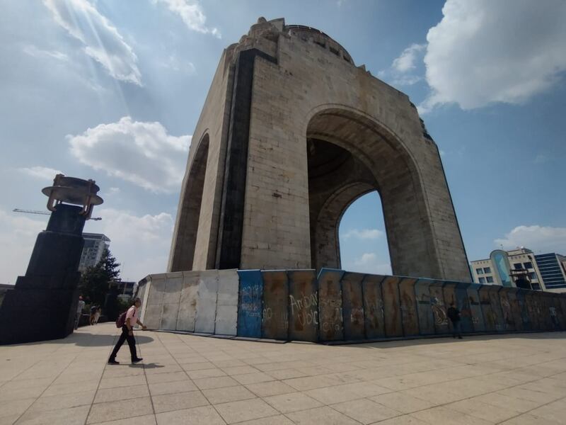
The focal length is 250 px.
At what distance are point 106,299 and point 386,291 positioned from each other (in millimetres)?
25976

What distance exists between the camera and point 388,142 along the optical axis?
63.5 feet

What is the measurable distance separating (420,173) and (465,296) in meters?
9.82

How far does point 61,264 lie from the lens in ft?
29.9

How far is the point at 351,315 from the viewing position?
8.38 metres

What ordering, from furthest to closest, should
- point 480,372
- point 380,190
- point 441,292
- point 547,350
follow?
1. point 380,190
2. point 441,292
3. point 547,350
4. point 480,372

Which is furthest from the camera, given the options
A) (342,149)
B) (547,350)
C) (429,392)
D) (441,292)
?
(342,149)

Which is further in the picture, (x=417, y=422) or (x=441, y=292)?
(x=441, y=292)

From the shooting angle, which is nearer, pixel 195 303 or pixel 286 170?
pixel 195 303

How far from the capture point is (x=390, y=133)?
18.8 metres

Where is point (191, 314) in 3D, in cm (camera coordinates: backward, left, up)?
(-978, 362, -404)

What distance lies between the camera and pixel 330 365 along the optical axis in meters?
4.93

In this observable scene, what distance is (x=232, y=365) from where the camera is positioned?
4859 mm

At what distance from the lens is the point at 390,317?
9273 millimetres

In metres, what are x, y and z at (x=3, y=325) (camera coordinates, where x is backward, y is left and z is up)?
(-7.72, 8.74, -3.52)

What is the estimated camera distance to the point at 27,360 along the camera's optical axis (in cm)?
545

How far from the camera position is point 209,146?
16125mm

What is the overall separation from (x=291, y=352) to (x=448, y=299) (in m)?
8.97

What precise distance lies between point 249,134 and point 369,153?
469 inches

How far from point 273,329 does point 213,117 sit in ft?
46.1

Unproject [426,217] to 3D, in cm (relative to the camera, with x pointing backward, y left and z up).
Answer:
(-1734, -1010, -32)

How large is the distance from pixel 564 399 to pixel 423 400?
2068 mm

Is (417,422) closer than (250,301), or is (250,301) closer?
(417,422)
